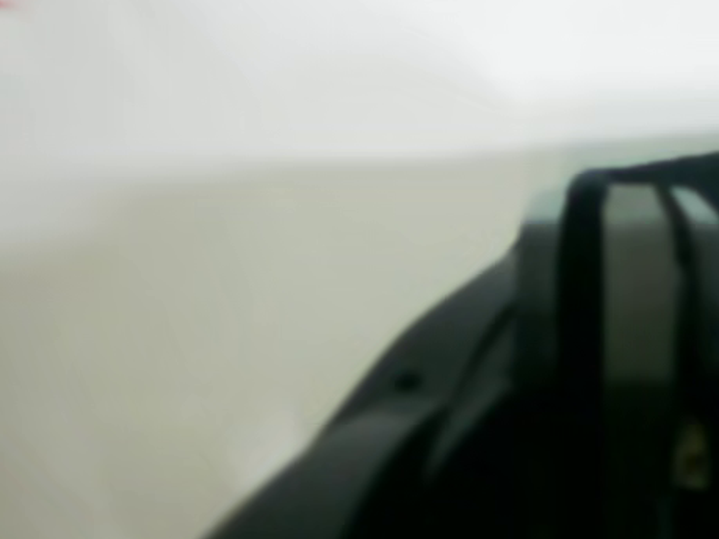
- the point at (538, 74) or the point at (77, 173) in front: The point at (538, 74)
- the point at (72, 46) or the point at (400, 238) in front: The point at (400, 238)
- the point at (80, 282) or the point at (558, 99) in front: The point at (558, 99)
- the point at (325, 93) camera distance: 17.1 centimetres
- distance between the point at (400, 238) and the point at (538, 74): 3.9 centimetres
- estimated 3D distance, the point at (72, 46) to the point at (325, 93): 5.6 centimetres
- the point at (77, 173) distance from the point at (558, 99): 9.9 centimetres
